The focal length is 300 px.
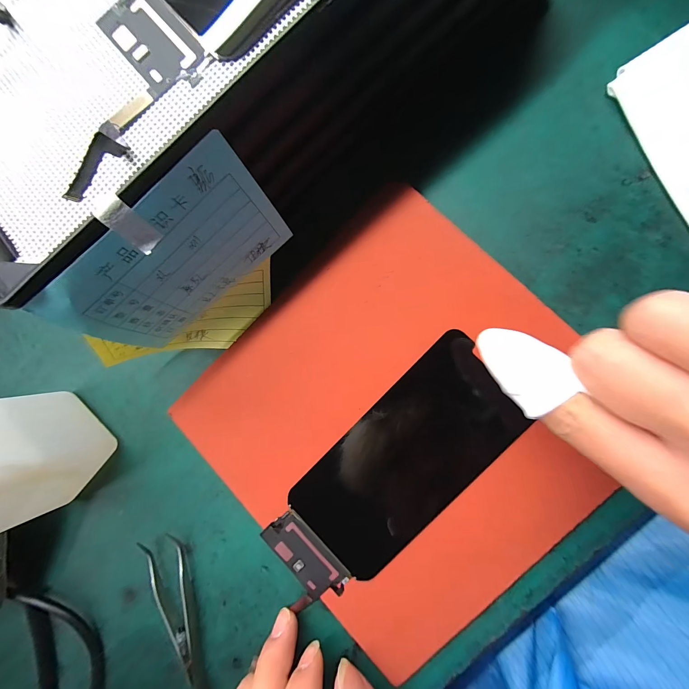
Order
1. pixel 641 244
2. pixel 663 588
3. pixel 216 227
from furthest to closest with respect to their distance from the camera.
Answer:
pixel 663 588, pixel 641 244, pixel 216 227

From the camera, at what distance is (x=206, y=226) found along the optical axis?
12.8cm

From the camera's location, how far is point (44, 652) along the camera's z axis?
20.0cm

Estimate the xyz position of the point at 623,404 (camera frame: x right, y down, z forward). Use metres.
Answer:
(0.094, 0.020, 0.102)

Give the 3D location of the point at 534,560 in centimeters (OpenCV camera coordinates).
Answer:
(10.2, 11.6, 16.4)

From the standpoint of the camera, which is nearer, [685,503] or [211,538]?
[685,503]

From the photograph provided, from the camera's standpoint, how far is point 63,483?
0.566 ft

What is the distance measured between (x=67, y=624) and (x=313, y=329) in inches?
10.11

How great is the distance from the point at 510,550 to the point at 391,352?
0.125 m

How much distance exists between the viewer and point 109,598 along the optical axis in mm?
200

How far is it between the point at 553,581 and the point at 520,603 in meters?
0.022

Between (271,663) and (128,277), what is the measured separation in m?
0.200

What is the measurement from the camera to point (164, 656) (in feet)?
0.638

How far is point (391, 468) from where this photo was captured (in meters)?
0.352

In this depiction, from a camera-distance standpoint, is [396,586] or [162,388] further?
[162,388]

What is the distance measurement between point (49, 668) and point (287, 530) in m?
0.192

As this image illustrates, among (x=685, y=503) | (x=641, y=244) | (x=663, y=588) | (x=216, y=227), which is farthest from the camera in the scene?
(x=663, y=588)

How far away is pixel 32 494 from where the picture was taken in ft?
0.519

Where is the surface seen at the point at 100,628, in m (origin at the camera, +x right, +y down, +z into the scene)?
(-0.159, 0.185, 0.198)

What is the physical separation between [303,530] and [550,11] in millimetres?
342

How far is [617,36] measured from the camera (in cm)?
17.5

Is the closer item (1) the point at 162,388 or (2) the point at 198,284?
(2) the point at 198,284

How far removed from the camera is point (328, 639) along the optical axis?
0.582 ft
